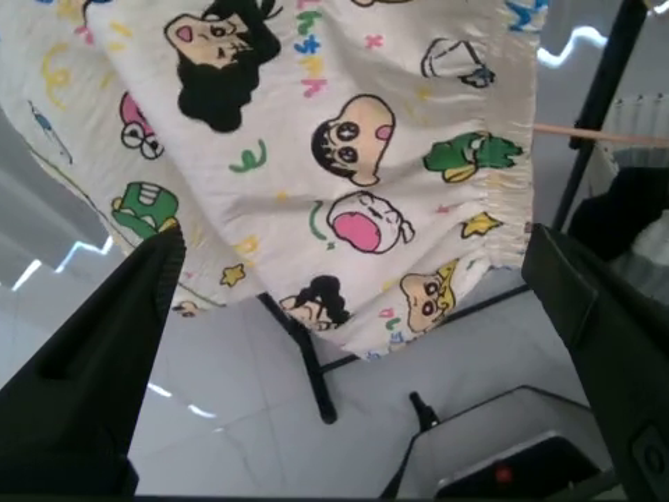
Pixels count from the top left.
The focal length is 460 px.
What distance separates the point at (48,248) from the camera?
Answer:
1.59 m
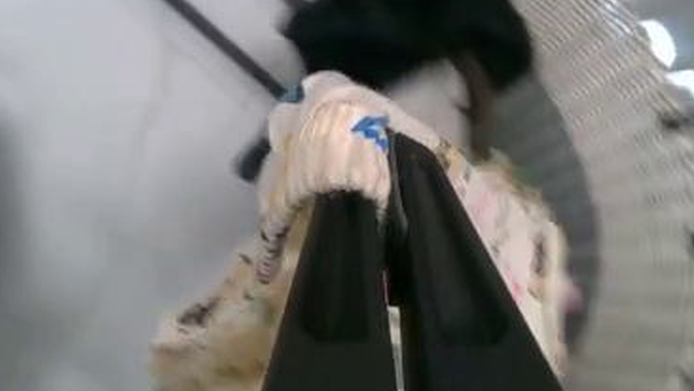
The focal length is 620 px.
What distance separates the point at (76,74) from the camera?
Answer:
0.79 m
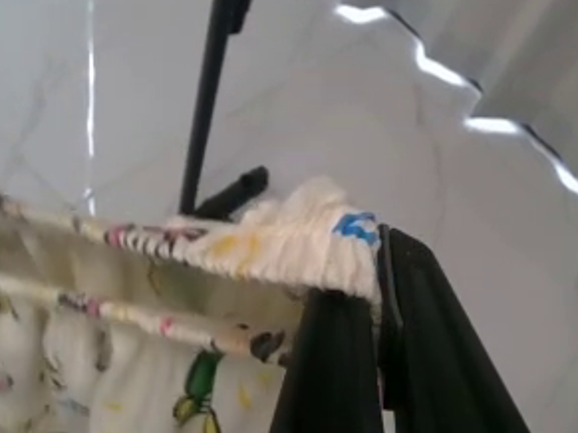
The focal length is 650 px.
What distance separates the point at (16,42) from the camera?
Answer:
1.24 m
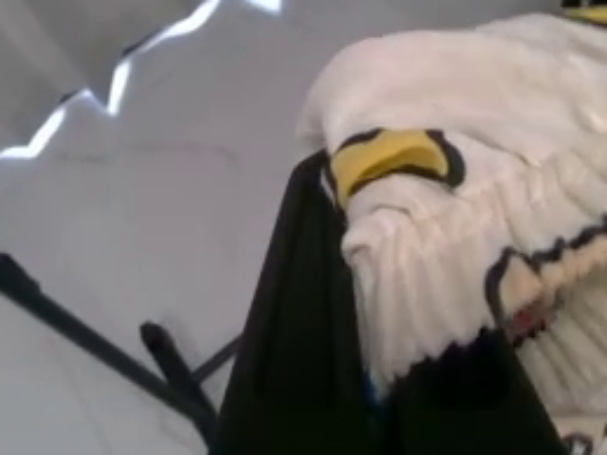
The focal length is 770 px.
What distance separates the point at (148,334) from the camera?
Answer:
1.20 m
